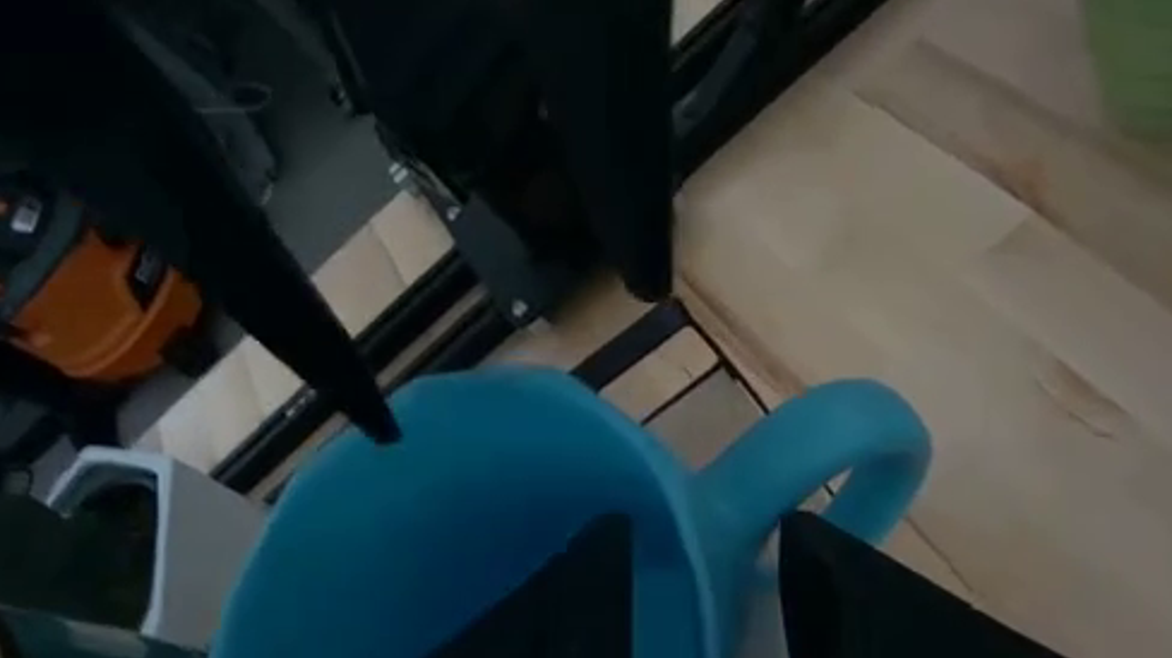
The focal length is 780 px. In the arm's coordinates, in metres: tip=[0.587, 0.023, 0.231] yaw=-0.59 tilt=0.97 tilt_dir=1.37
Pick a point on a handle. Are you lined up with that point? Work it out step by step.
Handle: at (860, 445)
Going straight down, the gripper lands at: (720, 550)
Offset right in the picture ≈ 0.020 m
Offset up in the picture ≈ 0.016 m
Picture right, in the arm's axes = (cos(yaw), sin(yaw)) = (cos(-0.59), sin(-0.59)) = (0.831, -0.556)
Picture up, in the arm's axes = (-sin(yaw), cos(yaw)) = (0.556, 0.831)
Move = offset right · picture right + offset up · picture up = 0.020 · (0.831, -0.556) + 0.016 · (0.556, 0.831) = (0.026, 0.002) m
Goal = tip + move = (0.587, 0.023) + (0.026, 0.002) = (0.613, 0.025) m
Distance to move = √(0.026² + 0.002²) = 0.026 m
Lined up (within 0.02 m)? 0.026 ≥ 0.02, so no
